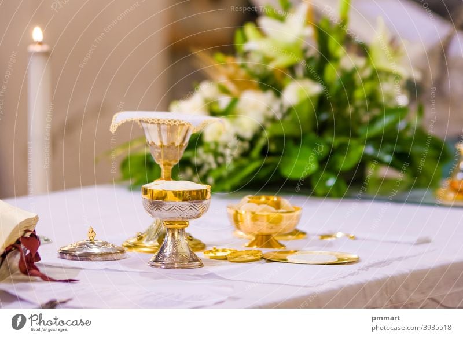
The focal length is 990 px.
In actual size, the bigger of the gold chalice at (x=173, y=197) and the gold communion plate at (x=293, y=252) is the gold chalice.
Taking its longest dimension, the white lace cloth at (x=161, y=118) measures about 0.18 m.
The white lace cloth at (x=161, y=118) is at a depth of 1.64 m.
